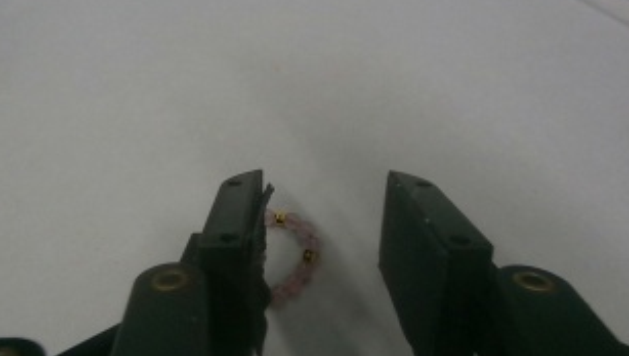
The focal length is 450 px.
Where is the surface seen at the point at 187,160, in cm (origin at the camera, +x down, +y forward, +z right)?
(-0.5, 13.3, -3.9)

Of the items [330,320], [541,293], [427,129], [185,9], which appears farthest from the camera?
[185,9]

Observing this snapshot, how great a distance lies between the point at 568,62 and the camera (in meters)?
0.149

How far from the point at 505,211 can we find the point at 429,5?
8.1cm

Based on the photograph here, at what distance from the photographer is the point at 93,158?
13.4cm

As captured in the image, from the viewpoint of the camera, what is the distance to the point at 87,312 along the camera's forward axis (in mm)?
112

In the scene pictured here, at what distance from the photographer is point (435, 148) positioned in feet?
0.441

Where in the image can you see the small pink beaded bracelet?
(294, 256)

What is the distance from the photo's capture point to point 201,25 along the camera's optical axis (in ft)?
0.527

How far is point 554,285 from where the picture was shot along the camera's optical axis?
0.070m

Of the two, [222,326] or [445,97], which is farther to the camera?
[445,97]

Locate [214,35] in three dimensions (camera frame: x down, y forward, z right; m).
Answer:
(-0.051, 0.158, -0.036)

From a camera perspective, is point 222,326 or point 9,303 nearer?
point 222,326

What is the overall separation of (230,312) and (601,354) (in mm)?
52

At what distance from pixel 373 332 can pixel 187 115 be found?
0.283ft

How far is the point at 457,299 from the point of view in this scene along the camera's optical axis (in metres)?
0.072

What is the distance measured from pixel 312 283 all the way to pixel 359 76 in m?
0.070

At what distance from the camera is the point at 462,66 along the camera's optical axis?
0.149 metres
